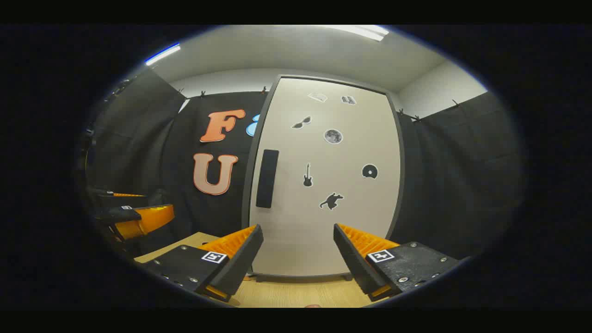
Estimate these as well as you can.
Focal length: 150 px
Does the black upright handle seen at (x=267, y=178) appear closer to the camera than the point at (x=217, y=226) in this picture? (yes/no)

yes

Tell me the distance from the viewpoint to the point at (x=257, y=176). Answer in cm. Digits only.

31.2

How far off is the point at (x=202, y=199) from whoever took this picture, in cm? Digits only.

86.9

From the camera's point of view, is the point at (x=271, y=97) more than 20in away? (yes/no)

no

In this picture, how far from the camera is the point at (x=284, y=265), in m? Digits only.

0.296

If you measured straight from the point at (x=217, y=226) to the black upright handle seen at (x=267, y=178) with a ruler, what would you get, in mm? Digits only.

840

